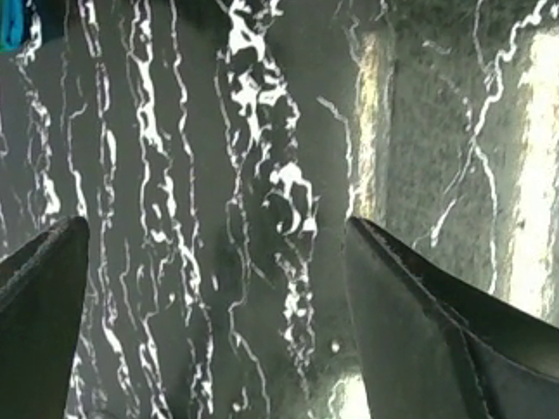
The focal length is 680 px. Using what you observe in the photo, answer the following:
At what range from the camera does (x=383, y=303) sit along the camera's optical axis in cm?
11.8

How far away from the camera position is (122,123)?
48.8cm

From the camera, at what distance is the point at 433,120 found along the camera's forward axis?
0.311 metres

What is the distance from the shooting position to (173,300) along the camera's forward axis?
1.675 ft

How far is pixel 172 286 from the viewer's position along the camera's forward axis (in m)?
0.507

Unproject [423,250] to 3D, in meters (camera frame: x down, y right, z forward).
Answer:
(0.019, 0.069, 0.339)

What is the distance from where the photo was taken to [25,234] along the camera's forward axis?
0.672 metres

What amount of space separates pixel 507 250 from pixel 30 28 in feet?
1.378

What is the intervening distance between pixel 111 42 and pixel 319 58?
7.48 inches

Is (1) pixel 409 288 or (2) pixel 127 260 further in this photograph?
(2) pixel 127 260

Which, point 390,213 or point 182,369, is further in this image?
point 182,369

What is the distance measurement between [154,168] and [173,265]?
7.3 cm

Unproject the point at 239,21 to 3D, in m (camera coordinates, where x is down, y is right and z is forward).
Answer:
(-0.106, -0.022, 0.374)

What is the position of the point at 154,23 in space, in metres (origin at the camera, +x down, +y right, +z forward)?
(-0.120, -0.081, 0.425)

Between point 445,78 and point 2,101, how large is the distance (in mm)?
465

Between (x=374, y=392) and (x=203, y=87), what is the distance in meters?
0.309

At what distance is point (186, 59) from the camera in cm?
41.5

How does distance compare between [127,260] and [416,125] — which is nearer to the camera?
[416,125]

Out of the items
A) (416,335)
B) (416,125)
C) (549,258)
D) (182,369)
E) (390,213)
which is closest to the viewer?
(416,335)

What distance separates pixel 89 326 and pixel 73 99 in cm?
22.0

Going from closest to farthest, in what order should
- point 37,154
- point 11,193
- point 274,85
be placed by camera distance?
point 274,85 → point 37,154 → point 11,193

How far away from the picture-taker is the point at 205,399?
523mm

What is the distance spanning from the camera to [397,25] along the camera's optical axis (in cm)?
30.7
